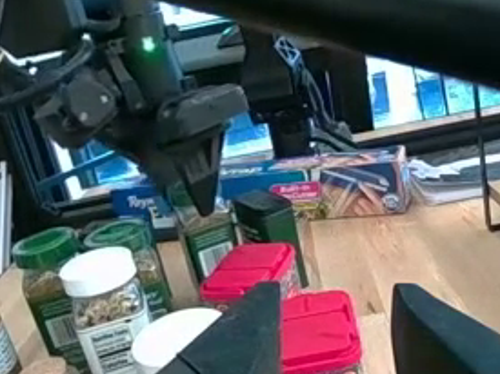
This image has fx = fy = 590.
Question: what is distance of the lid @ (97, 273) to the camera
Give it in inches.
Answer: About 13.6 in.

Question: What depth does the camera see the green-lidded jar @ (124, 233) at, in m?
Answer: About 0.472 m.

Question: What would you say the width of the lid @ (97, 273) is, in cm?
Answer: About 4.1 cm.

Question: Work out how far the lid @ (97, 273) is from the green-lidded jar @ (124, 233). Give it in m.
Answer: About 0.130 m.

